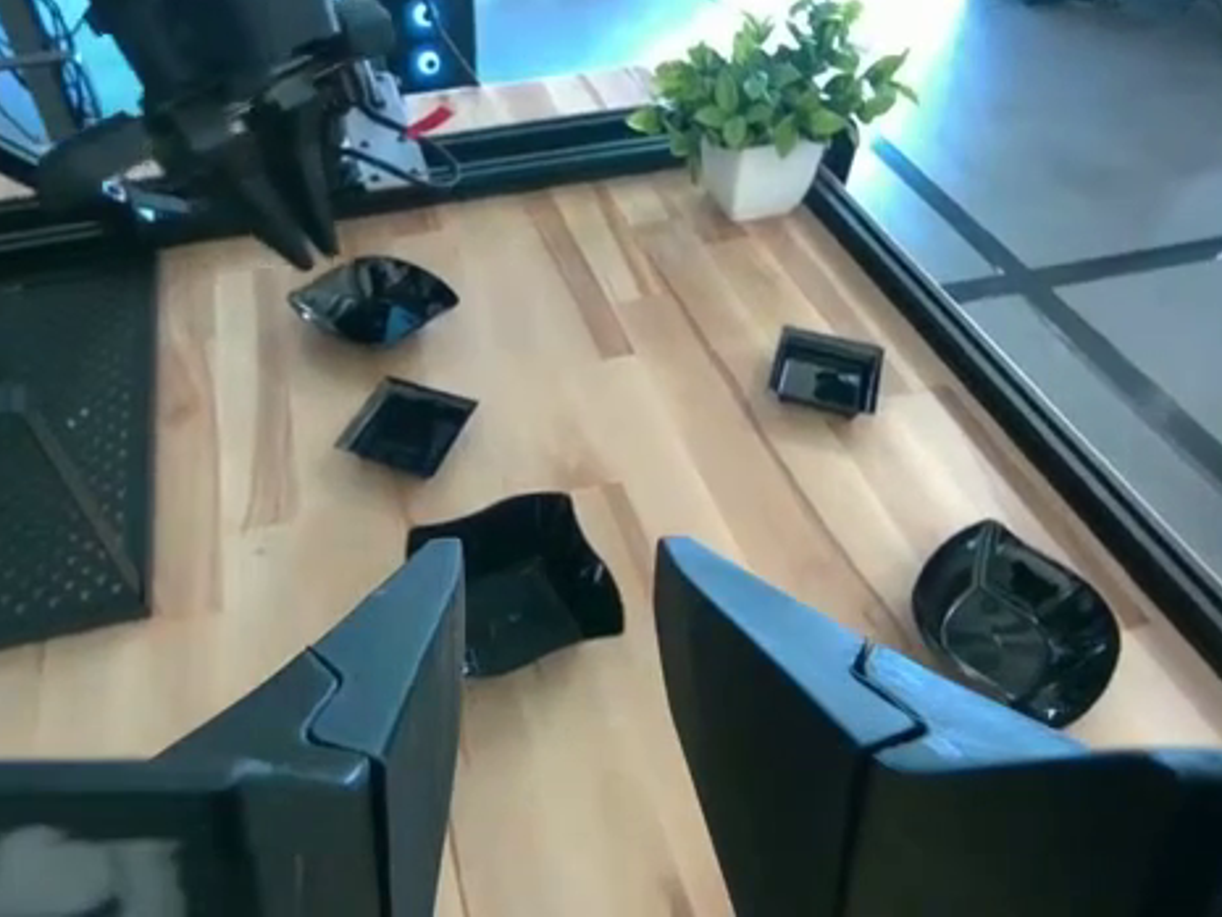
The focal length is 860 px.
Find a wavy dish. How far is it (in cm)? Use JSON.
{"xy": [374, 298], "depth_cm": 56.0}
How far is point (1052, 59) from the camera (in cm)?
267.1
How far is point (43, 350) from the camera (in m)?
0.560
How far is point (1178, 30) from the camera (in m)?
2.775
